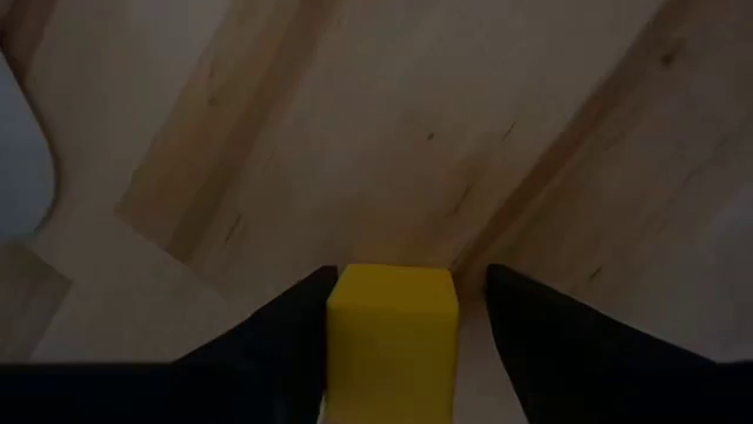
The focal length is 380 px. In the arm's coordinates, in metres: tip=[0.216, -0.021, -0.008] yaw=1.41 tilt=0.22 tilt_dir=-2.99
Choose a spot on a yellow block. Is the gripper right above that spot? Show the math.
Yellow block: at (392, 342)
Where the gripper would land: (414, 282)
Error right in the picture ≈ -0.005 m
Error up in the picture ≈ -0.003 m
Picture right, in the arm's axes = (cos(yaw), sin(yaw)) = (cos(1.41), sin(1.41)) = (0.160, 0.987)
Picture up, in the arm's axes = (-sin(yaw), cos(yaw)) = (-0.987, 0.160)
Move = error right * picture right + error up * picture up = -0.005 * (0.160, 0.987) + (-0.003) * (-0.987, 0.160) = (0.002, -0.005) m
New position = tip + move = (0.216, -0.021) + (0.002, -0.005) = (0.218, -0.026) m
Distance to move = sqrt(0.002^2 + (-0.005)^2) = 0.005 m
Lined up (within 0.02 m)? 0.005 < 0.02, so yes
